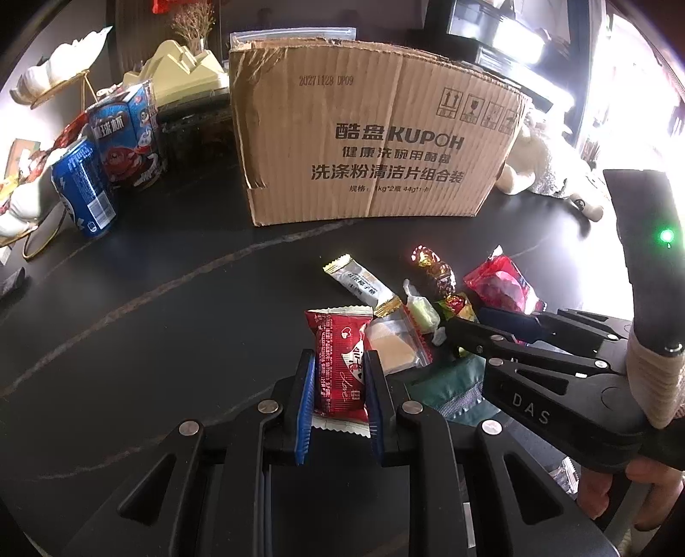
From the lens, the spot at column 147, row 172 is about twenty-four centimetres away.
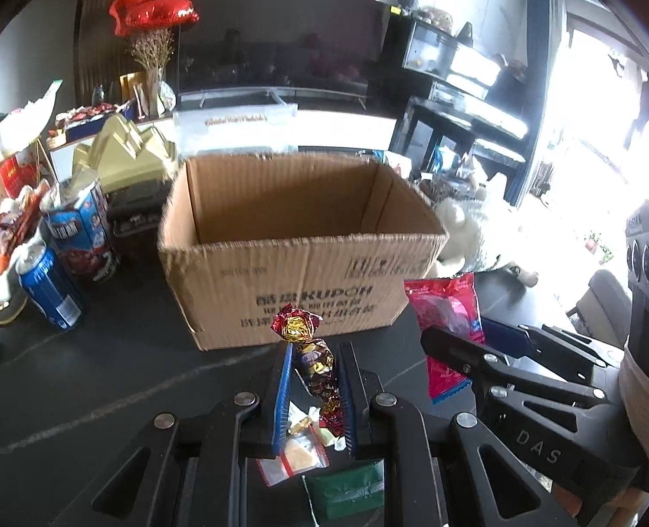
From the lens, the spot at column 182, row 333 is about twenty-seven centimetres away.
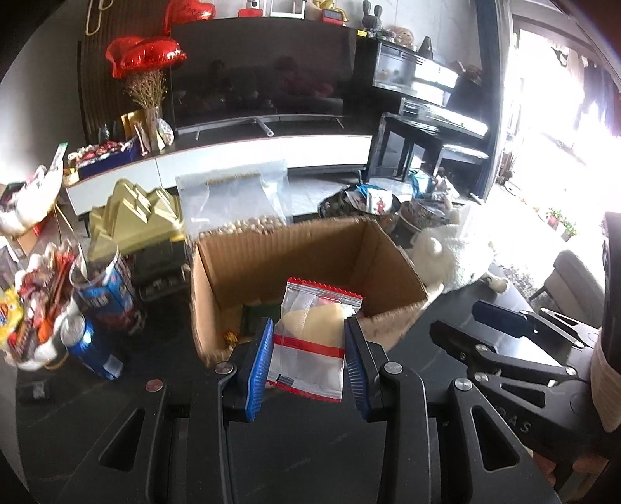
From the lens, the spot at column 465, row 206 is about forty-one centimetres away.
